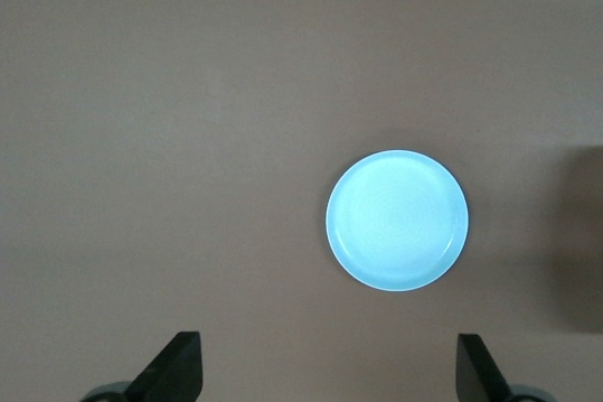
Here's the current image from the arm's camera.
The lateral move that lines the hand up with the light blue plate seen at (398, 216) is 6.7 centimetres right.
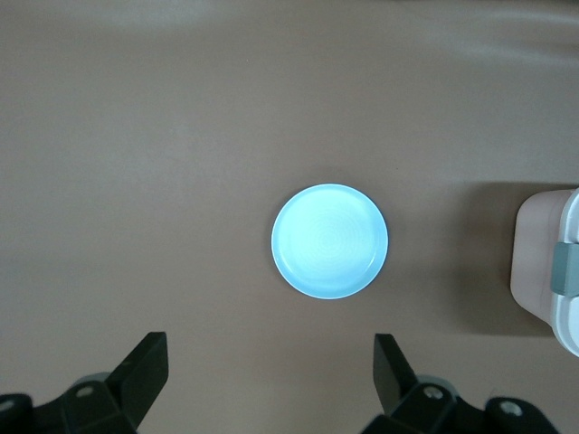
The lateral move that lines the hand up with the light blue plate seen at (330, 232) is 7.2 centimetres right.
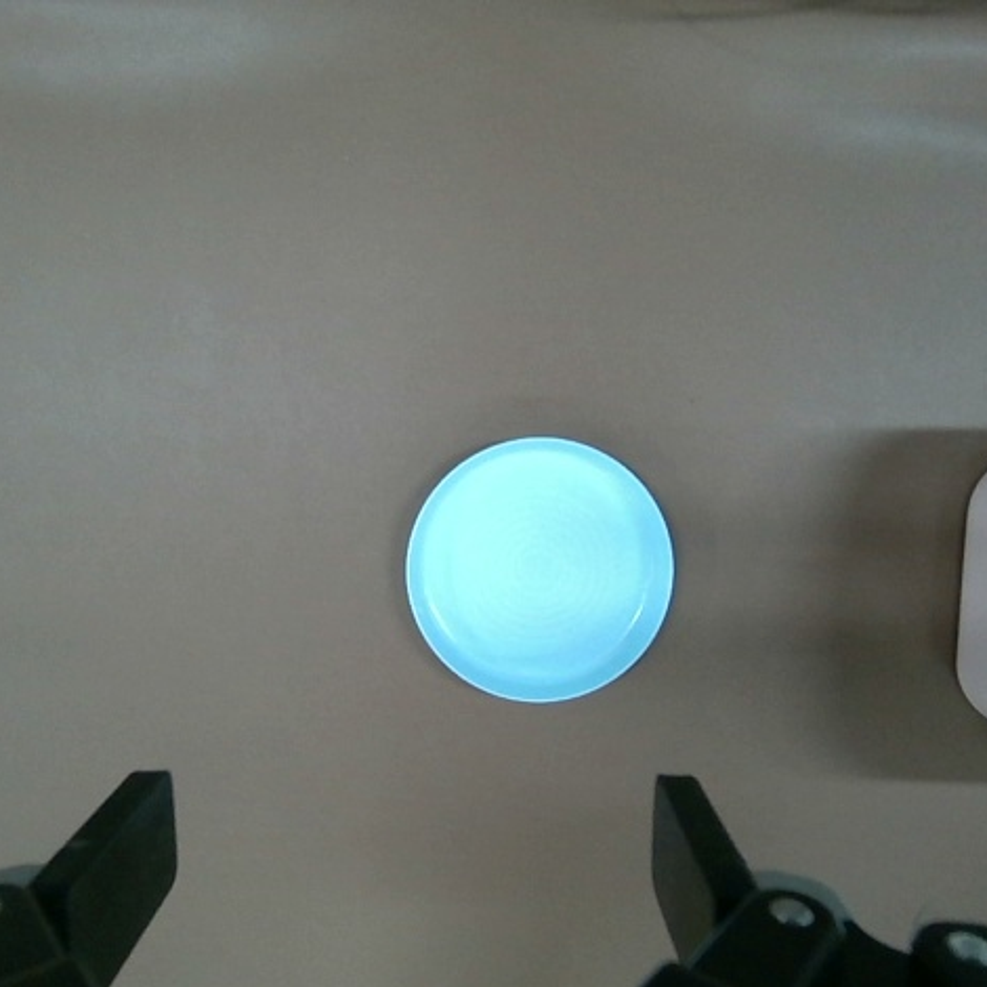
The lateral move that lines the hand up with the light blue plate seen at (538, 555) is 6.2 centimetres right.
